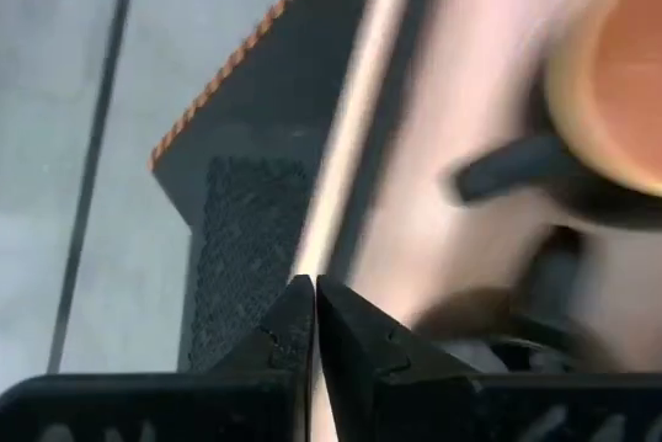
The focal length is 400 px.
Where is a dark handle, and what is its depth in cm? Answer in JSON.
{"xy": [532, 160], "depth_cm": 15.1}
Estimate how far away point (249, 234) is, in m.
0.69
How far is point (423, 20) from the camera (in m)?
0.30
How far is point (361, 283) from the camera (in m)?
0.31
